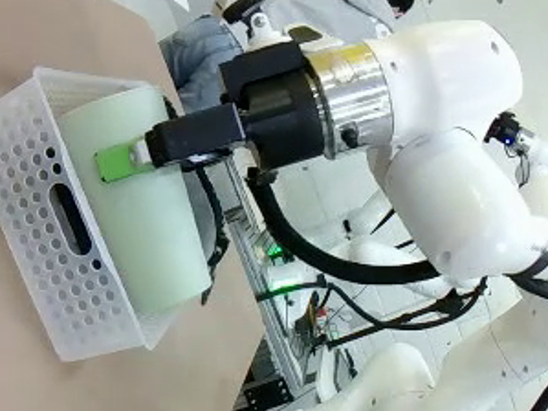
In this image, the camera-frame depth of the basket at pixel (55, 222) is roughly 17 inches.
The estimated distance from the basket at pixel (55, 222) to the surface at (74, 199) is 1 inch.
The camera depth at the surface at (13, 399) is 15 inches.
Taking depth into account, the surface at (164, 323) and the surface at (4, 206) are 6 inches apart.
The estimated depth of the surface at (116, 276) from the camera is 17 inches.
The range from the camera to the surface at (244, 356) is 38 inches.
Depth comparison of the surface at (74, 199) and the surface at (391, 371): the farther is the surface at (391, 371).
